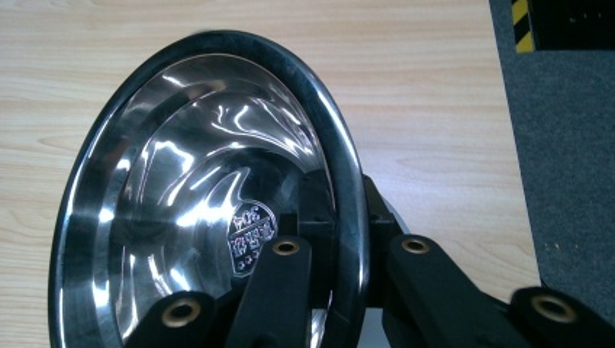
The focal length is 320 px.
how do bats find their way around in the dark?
most of them make high-pitched sounds and listen for the echoes.
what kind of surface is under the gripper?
a light wood-grain tabletop
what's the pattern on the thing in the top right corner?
yellow and black stripes
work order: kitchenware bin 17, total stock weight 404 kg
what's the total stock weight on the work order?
404 kg
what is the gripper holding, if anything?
the rim of a shiny metal bowl
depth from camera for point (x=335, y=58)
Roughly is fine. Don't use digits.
twenty-seven centimetres
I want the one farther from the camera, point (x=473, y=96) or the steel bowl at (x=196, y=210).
point (x=473, y=96)
